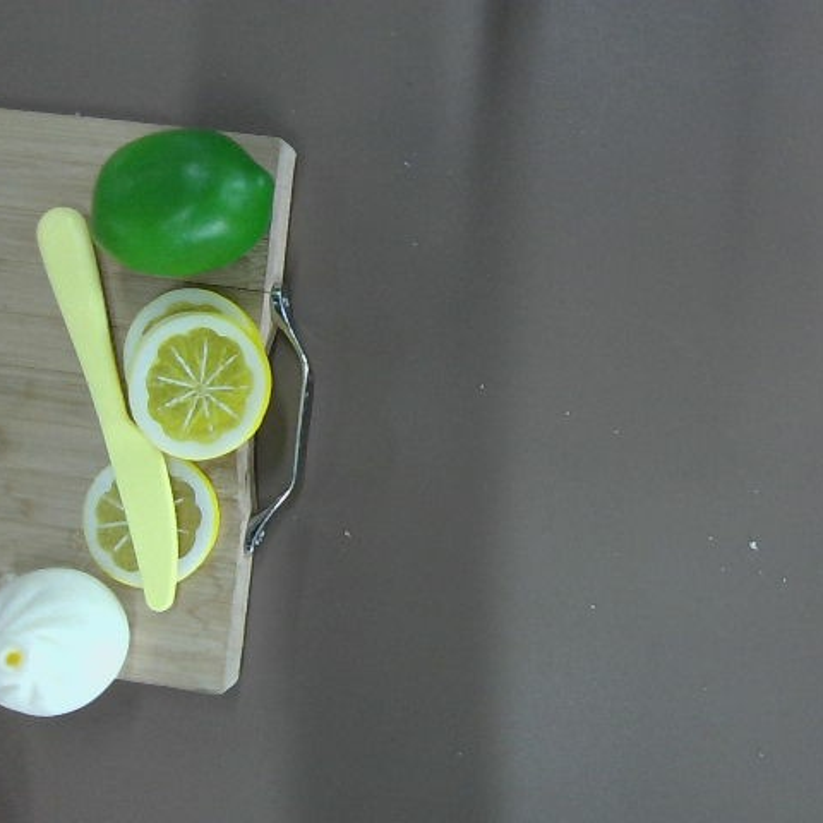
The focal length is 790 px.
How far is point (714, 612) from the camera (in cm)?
34.3
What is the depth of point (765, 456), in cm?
34.0
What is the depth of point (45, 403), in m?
0.340
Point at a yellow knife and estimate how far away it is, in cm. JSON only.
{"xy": [66, 240], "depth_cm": 33.0}
